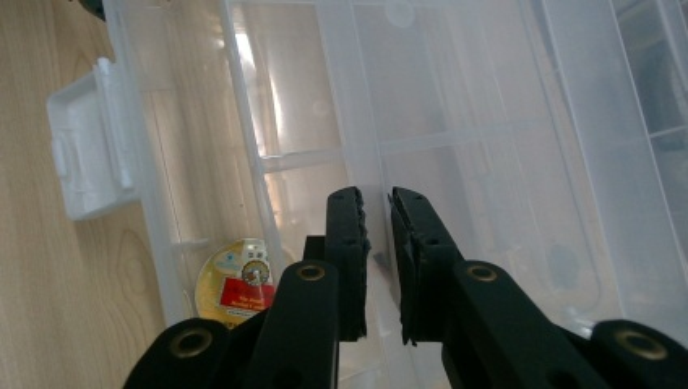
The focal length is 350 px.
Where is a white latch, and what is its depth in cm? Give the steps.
Pixel: (86, 107)
Edge pixels: (79, 79), (106, 211)
Apparent span = √((106 - 79)² + (211 - 79)²) = 135 px
True span ≈ 6.9 cm
Depth = focal length · true span / apparent span = 350 · 6.9 / 135 = 17.9 cm
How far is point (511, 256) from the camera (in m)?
0.20
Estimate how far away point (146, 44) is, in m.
0.26
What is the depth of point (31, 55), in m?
0.23
